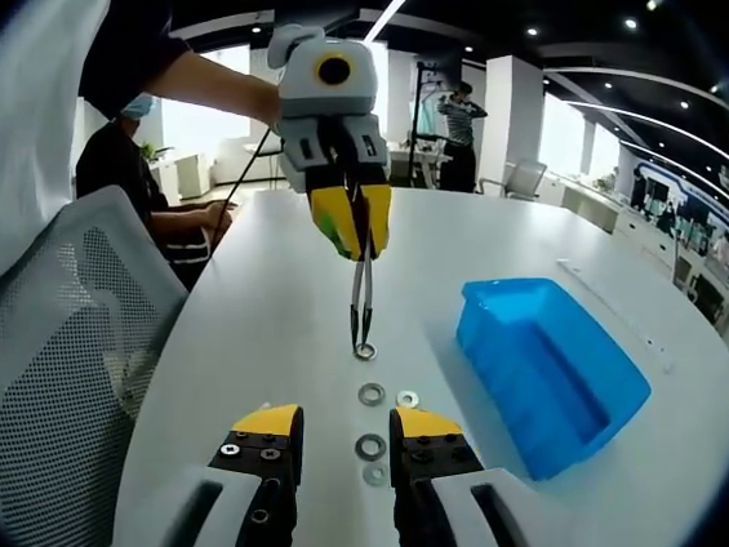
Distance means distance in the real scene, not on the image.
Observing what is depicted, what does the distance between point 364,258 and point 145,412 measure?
19.6 centimetres

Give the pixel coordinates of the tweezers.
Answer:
[360,299]

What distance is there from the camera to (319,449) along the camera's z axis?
0.14 m

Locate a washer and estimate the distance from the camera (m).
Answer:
[367, 350], 0.218 m

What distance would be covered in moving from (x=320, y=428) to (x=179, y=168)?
417.3 cm

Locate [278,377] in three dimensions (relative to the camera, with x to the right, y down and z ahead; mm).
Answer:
(-64, 77, 186)

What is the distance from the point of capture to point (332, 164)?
0.17m

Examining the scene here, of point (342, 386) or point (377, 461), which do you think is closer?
point (377, 461)

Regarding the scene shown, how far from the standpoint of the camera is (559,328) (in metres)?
0.22

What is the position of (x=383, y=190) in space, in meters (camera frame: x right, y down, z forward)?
(0.013, -0.054, 0.171)

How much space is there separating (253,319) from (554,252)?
0.54 metres

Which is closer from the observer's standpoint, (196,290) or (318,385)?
(318,385)

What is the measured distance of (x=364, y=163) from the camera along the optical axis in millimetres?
178

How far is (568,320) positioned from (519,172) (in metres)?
2.57

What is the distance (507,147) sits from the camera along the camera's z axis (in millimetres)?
3414

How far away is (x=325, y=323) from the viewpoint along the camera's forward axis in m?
0.24

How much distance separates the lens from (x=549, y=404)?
118 millimetres

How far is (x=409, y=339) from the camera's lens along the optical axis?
0.763 feet

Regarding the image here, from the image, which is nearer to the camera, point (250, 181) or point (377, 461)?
point (377, 461)
